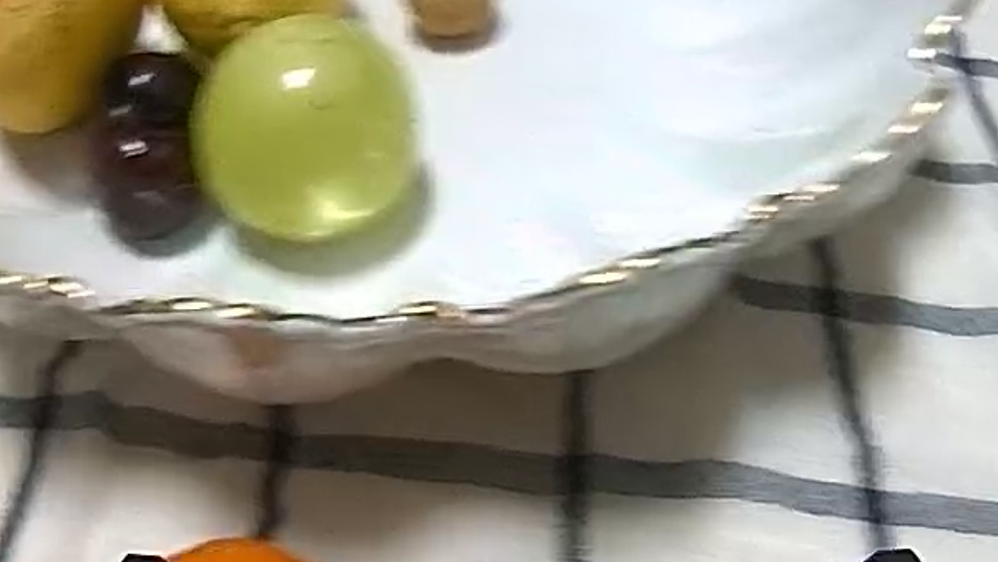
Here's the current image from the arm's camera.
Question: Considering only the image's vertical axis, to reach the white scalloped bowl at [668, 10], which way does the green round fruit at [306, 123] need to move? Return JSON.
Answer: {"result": "up"}

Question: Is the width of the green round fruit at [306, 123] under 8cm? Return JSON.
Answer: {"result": true}

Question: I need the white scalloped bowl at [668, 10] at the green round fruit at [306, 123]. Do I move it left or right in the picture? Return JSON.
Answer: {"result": "left"}

